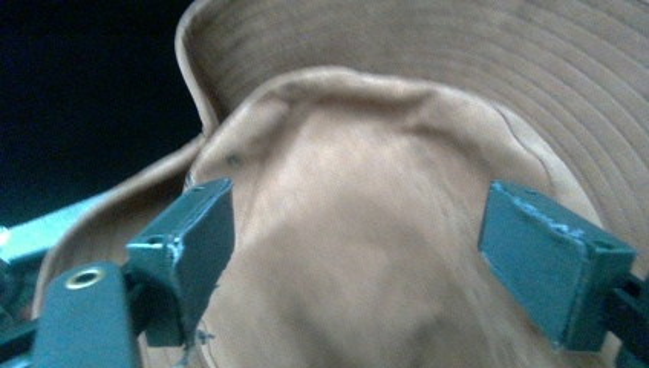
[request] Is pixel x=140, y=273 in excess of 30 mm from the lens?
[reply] yep
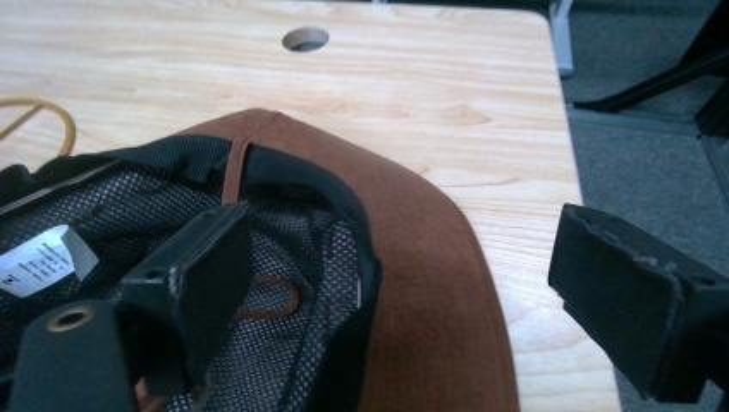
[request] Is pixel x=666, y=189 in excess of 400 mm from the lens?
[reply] yep
